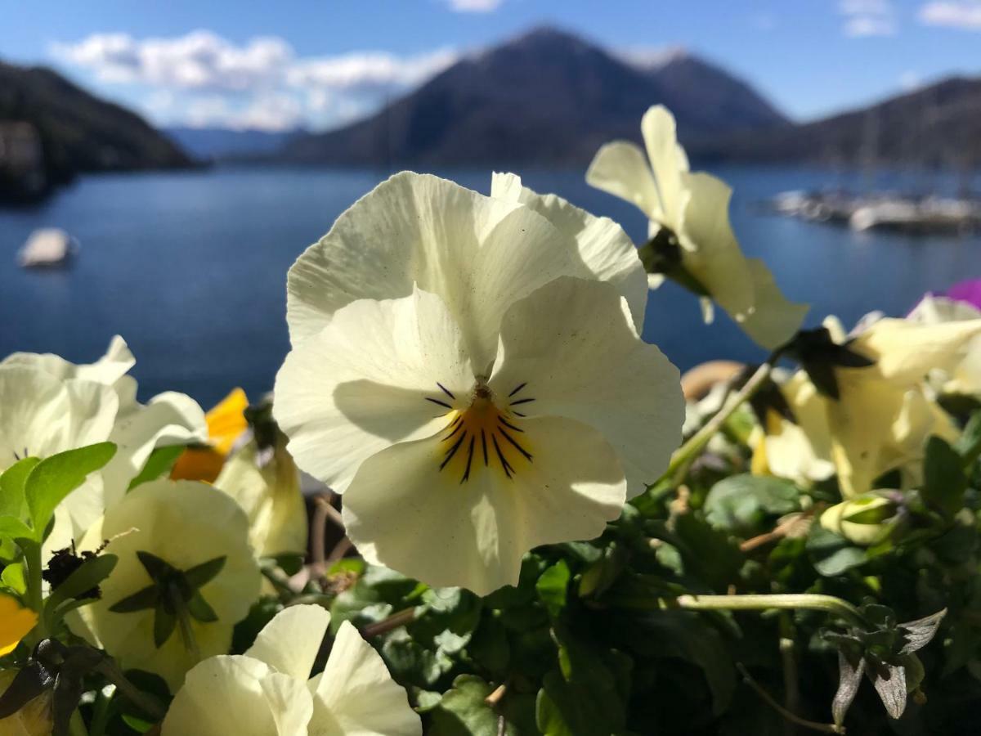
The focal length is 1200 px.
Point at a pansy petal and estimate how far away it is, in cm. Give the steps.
Pixel: (427, 257)
Edges: (289, 271), (572, 245)
Size in pixels = sqrt((572 - 289)**2 + (271 - 245)**2) = 284 px
Physical size ~ 4.1 cm
Distance = focal length * physical size / size in pixels = 1200 * 4.1 / 284 = 17.3 cm
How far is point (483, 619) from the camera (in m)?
0.22
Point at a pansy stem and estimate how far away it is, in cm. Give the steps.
Pixel: (773, 603)
Edges: (675, 599), (857, 610)
Size in pixels = sqrt((857 - 675)**2 + (610 - 599)**2) = 182 px
Physical size ~ 3.1 cm
Distance = focal length * physical size / size in pixels = 1200 * 3.1 / 182 = 20.4 cm
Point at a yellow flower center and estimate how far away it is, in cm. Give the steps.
Pixel: (482, 432)
Edges: (438, 451), (534, 399)
Size in pixels = sqrt((534 - 438)**2 + (451 - 399)**2) = 109 px
Physical size ~ 1.6 cm
Distance = focal length * physical size / size in pixels = 1200 * 1.6 / 109 = 17.6 cm
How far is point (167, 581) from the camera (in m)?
0.21
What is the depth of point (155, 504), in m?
0.21
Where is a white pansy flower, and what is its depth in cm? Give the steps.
Pixel: (468, 383)
Edges: (335, 225), (598, 534)
Size in pixels = sqrt((598 - 335)**2 + (534 - 225)**2) = 406 px
Physical size ~ 5.8 cm
Distance = focal length * physical size / size in pixels = 1200 * 5.8 / 406 = 17.1 cm
